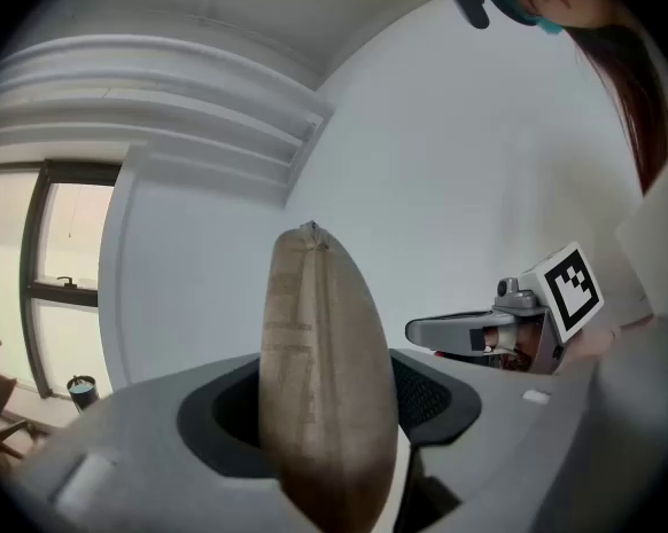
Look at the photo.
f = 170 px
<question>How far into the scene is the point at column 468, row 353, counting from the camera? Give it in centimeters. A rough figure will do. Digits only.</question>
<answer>12</answer>
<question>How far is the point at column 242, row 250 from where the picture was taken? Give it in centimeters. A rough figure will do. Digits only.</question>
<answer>96</answer>
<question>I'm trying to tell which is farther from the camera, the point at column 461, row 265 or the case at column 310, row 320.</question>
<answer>point at column 461, row 265</answer>
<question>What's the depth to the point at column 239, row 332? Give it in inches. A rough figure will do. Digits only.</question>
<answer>36</answer>
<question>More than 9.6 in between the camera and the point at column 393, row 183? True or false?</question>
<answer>True</answer>
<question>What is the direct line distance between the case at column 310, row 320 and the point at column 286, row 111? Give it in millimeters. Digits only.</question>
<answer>1163</answer>
